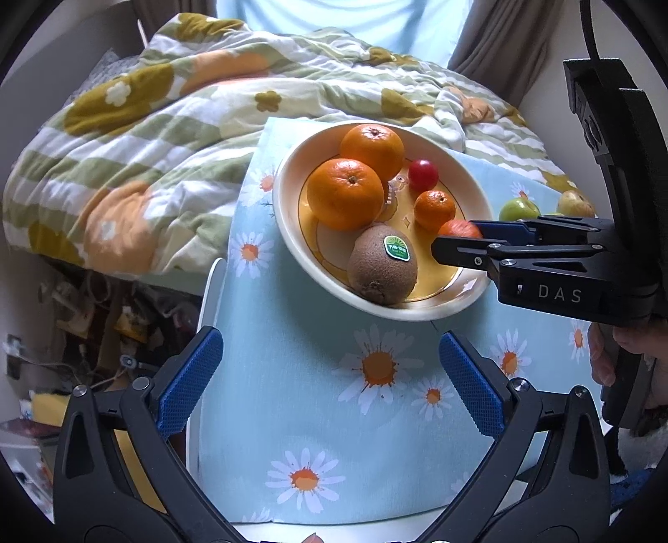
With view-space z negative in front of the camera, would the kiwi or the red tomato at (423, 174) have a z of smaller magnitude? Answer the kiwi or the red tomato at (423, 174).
The kiwi
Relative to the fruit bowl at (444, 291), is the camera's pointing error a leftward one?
Yes
